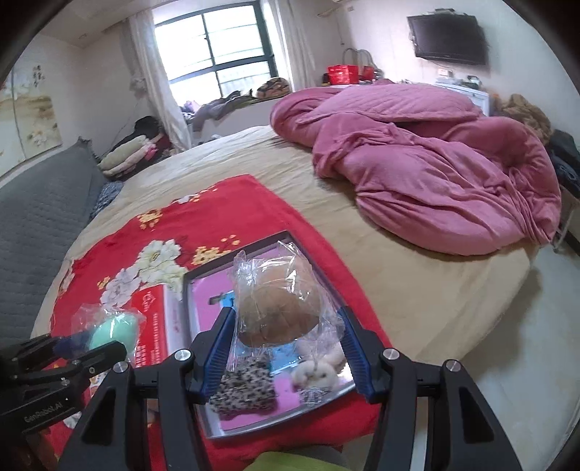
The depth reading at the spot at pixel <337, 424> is 7.9 inches.
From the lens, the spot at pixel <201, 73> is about 93.4 inches away.
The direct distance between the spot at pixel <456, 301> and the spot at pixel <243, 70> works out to 153.8 inches.
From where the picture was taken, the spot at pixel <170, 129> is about 77.5 inches away.
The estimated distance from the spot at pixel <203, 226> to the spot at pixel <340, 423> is 21.2 inches.
